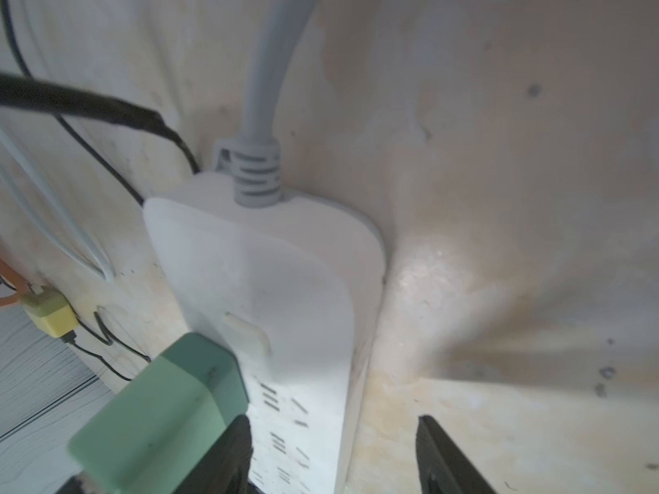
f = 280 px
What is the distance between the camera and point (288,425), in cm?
11.5 cm.

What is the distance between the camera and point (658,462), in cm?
7.3 cm.

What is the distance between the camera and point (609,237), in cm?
5.4 cm.

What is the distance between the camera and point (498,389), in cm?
8.8 cm.

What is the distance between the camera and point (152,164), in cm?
11.9 cm.

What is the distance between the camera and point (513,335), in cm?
7.5 cm.

